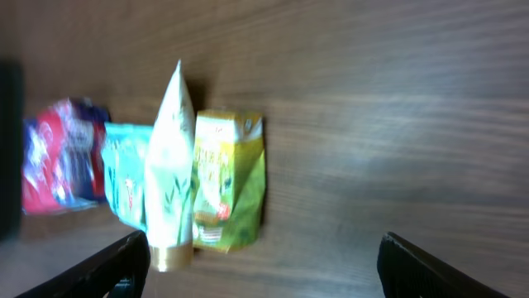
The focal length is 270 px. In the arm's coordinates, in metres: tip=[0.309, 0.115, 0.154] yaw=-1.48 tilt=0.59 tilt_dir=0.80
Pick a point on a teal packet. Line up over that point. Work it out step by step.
Teal packet: at (124, 152)
Where the gripper would land: (334, 187)
Error right in the picture ~ -0.242 m
Error up in the picture ~ 0.030 m
Picture right, in the arm's axes = (cos(yaw), sin(yaw)) = (cos(-1.48), sin(-1.48)) = (0.091, -0.996)
Picture up, in the arm's axes = (-sin(yaw), cos(yaw)) = (0.996, 0.091)
Move = error right * picture right + error up * picture up = -0.242 * (0.091, -0.996) + 0.030 * (0.996, 0.091) = (0.008, 0.244) m
Target = tip + move = (0.309, 0.115) + (0.008, 0.244) = (0.317, 0.359) m
Distance to move = sqrt(0.008**2 + 0.244**2) = 0.244 m
Lined up already (within 0.02 m)? 0.244 >= 0.02, so no
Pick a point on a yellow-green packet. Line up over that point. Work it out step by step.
Yellow-green packet: at (228, 182)
Where the gripper would land: (334, 187)
Error right in the picture ~ -0.089 m
Error up in the picture ~ 0.004 m
Picture right, in the arm's axes = (cos(yaw), sin(yaw)) = (cos(-1.48), sin(-1.48)) = (0.091, -0.996)
Picture up, in the arm's axes = (-sin(yaw), cos(yaw)) = (0.996, 0.091)
Move = error right * picture right + error up * picture up = -0.089 * (0.091, -0.996) + 0.004 * (0.996, 0.091) = (-0.004, 0.089) m
Target = tip + move = (0.309, 0.115) + (-0.004, 0.089) = (0.305, 0.204) m
Distance to move = sqrt((-0.004)**2 + 0.089**2) = 0.089 m
Lined up already (within 0.02 m)? 0.089 >= 0.02, so no
